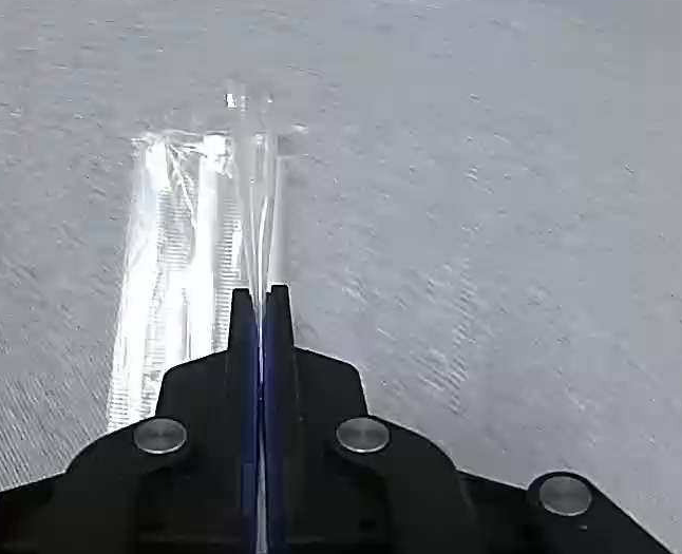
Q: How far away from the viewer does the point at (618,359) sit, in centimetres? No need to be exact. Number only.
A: 14
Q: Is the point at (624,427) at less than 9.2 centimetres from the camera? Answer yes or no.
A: No
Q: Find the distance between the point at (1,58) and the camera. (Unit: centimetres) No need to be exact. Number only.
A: 16
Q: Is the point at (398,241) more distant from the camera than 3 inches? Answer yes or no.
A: Yes
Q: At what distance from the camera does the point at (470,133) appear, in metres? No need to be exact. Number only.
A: 0.15
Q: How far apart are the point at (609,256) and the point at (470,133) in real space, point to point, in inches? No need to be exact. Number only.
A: 2
